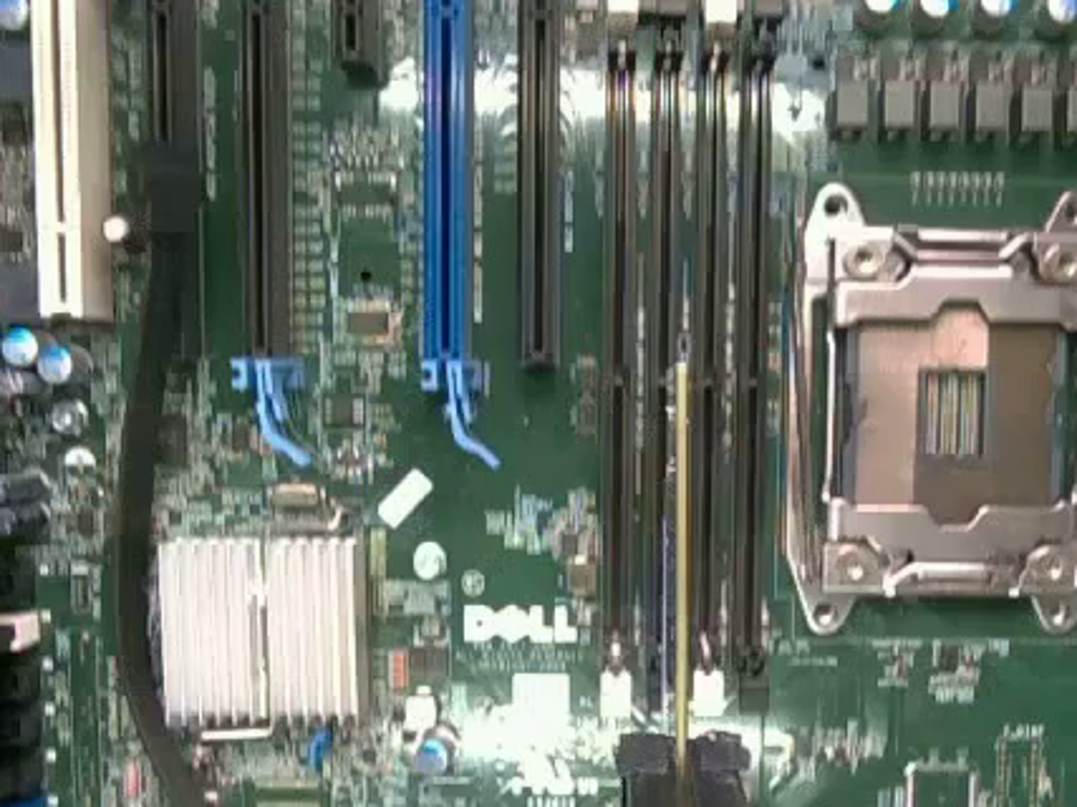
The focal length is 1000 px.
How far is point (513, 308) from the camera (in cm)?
23.5
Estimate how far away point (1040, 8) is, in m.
0.239
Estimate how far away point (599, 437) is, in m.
0.235
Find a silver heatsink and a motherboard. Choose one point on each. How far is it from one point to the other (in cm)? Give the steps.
Silver heatsink: at (263, 644), depth ~ 22.8 cm
Motherboard: at (755, 301), depth ~ 23.6 cm
Gap in the image plane ~ 14.0 cm
Depth gap = 23.6 - 22.8 = 0.8 cm
Total distance = sqrt(gap in the image plane**2 + depth gap**2) = sqrt(14.0**2 + 0.8**2) = 14.0 cm
